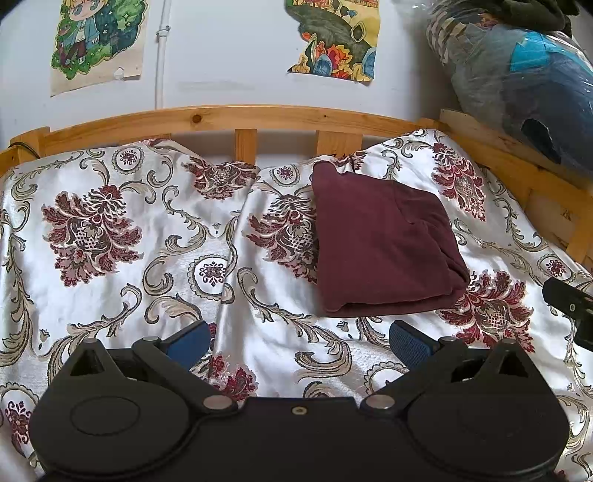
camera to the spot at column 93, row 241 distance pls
340 millimetres.

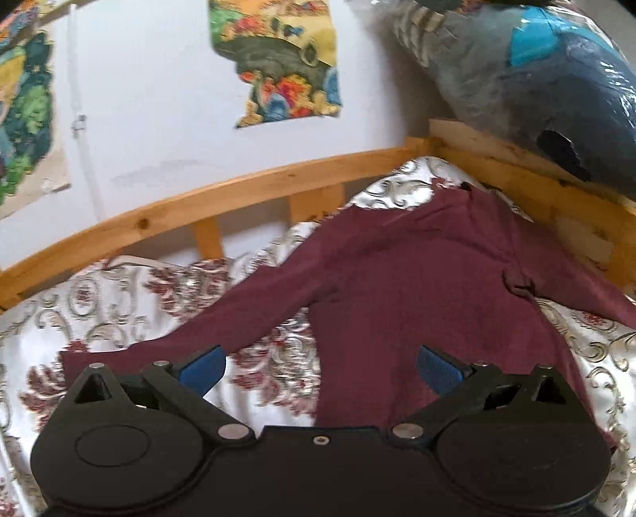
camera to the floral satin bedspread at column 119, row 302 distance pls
409 millimetres.

